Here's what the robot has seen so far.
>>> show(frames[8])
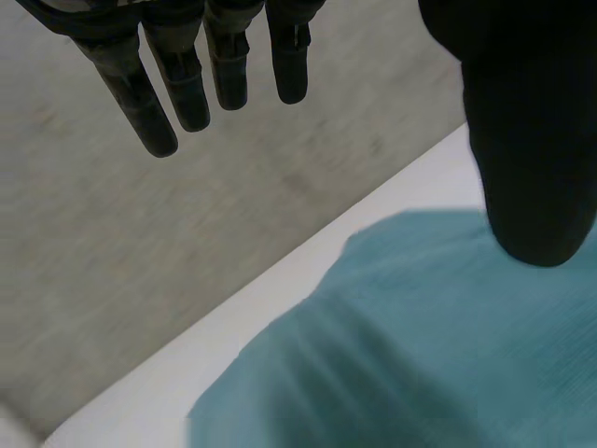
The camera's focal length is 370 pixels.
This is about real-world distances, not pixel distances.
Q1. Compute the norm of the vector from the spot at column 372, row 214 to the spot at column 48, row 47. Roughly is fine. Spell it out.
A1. five hundred seventy-three millimetres

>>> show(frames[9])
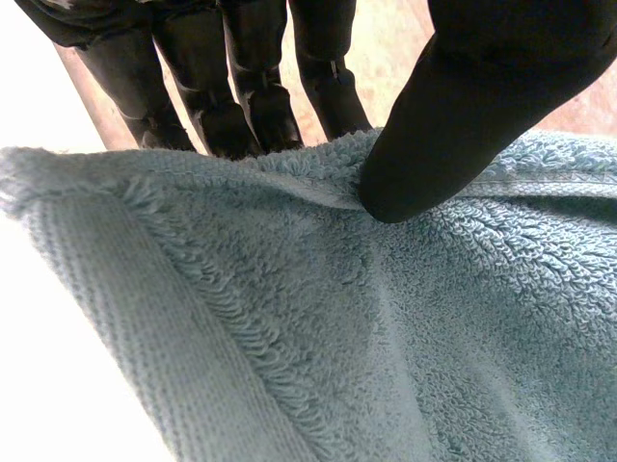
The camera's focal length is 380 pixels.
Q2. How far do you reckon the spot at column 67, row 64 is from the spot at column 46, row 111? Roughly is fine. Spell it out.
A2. one hundred thirty-two millimetres

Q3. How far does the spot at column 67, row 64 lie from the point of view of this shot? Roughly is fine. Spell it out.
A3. six hundred twenty-two millimetres

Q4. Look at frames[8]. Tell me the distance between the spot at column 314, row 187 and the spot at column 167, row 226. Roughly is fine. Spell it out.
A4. two hundred seventy-seven millimetres

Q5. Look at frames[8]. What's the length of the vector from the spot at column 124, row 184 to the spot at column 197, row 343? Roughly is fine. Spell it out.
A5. two hundred eighty-five millimetres

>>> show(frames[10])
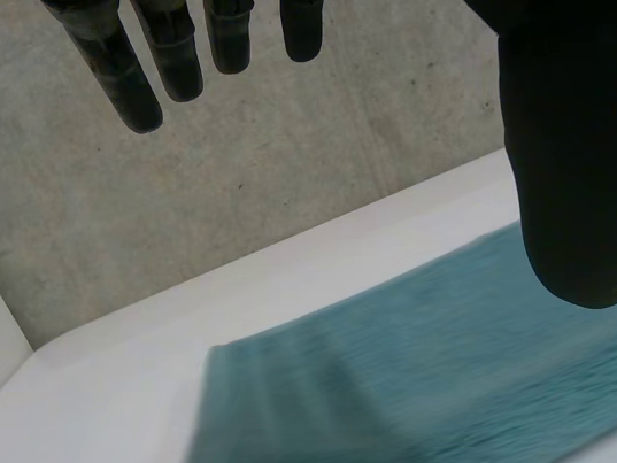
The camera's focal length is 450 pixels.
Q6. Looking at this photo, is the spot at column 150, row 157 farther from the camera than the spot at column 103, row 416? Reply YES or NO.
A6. YES

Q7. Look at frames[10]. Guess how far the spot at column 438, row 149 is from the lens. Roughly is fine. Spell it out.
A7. seven hundred twenty-four millimetres

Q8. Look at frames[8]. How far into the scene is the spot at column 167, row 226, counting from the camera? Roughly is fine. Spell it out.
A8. six hundred twenty-four millimetres

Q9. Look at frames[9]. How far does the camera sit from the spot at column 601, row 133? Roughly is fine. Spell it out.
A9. six hundred fourteen millimetres

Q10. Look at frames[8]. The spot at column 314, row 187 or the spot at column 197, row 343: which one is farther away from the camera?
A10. the spot at column 314, row 187

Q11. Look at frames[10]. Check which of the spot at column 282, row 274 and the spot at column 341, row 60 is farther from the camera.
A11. the spot at column 341, row 60

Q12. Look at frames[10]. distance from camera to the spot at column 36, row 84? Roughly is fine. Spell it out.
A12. five hundred ninety-two millimetres

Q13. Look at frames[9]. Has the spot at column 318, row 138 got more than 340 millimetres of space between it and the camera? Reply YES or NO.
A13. YES

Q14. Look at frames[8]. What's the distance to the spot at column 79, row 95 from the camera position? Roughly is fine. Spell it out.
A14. five hundred sixty-five millimetres

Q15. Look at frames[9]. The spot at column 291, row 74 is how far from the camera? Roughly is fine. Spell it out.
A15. six hundred twenty millimetres

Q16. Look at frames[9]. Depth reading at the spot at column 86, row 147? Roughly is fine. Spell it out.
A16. five hundred eighty millimetres

